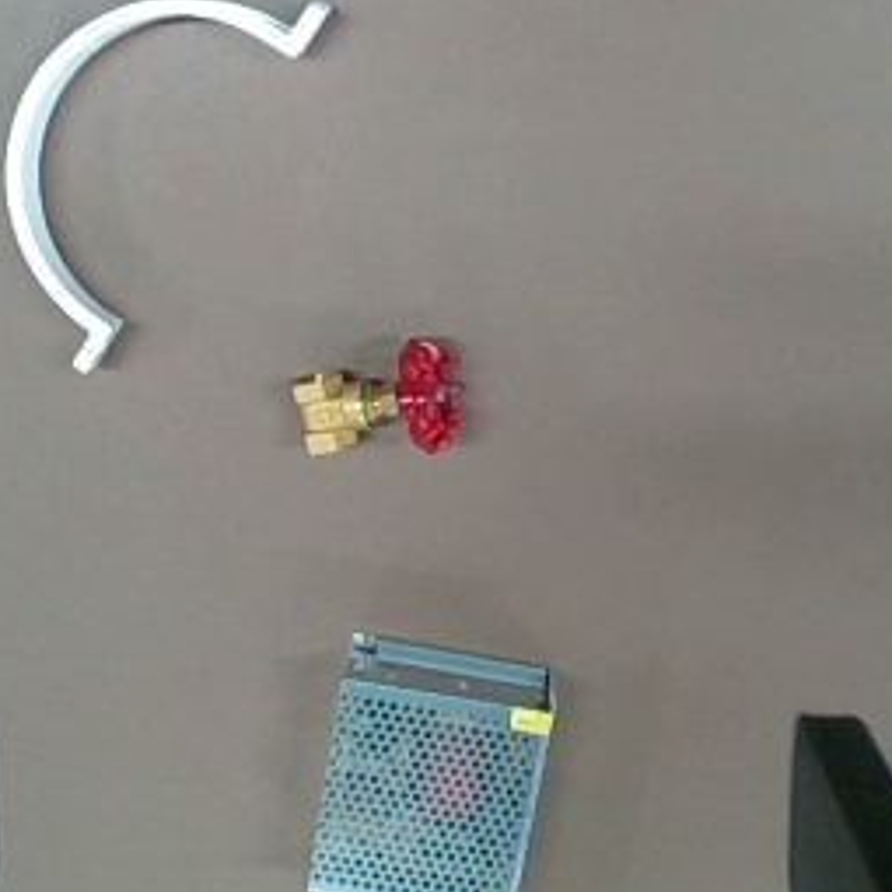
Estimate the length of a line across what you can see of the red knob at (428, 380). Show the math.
True size: about 5.0 cm
Edges: (428, 341), (428, 452)
Size in the image = 452 - 341 = 111 px
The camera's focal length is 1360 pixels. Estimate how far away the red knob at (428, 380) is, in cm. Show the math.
Distance = focal length * true size / size in the image = 1360 * 5.0 / 111 = 61.3 cm
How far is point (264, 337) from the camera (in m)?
0.638
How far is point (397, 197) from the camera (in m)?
0.629
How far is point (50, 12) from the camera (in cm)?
61.8
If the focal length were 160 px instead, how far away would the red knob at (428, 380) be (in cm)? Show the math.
Distance = focal length * true size / size in the image = 160 * 5.0 / 111 = 7.2 cm
